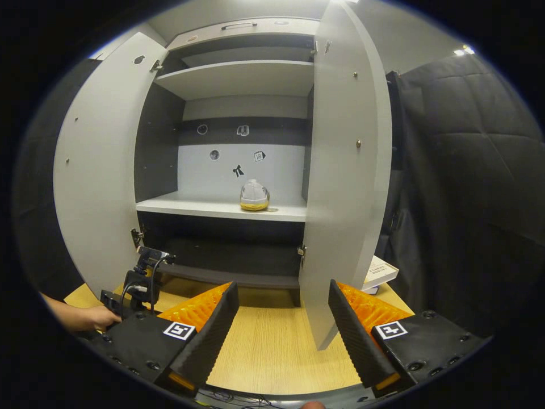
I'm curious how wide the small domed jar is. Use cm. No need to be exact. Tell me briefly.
About 7 cm across.
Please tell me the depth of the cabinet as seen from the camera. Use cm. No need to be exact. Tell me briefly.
About 42 cm from the camera.
